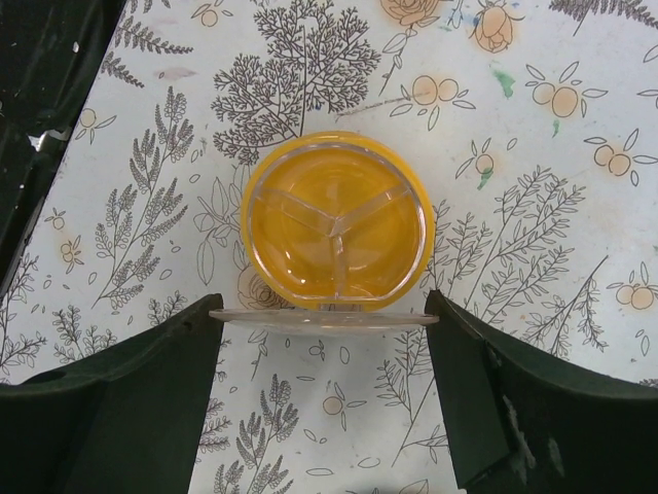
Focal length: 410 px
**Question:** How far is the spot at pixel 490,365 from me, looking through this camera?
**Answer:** 8.9 cm

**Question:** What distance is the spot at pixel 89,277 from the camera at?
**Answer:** 19.4 cm

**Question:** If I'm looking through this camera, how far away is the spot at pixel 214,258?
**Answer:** 19.0 cm

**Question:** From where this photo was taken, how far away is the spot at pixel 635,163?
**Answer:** 17.5 cm

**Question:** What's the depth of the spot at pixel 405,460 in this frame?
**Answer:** 19.3 cm

